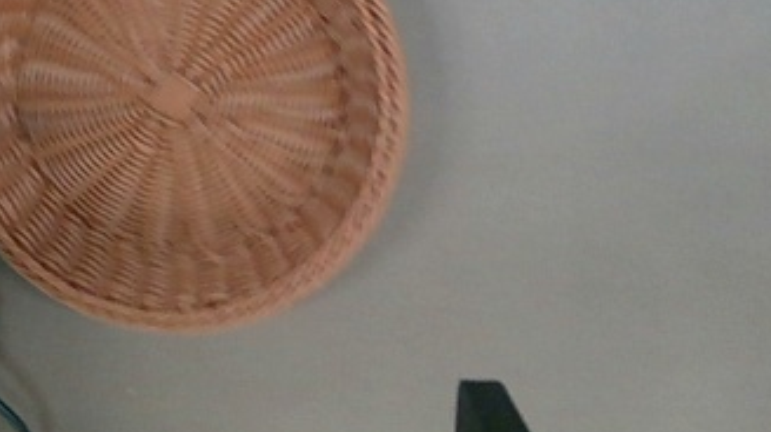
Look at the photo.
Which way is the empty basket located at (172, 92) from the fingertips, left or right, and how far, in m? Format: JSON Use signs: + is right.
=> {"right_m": -0.044}
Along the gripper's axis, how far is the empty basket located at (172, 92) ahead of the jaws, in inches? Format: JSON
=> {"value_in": 17.4}
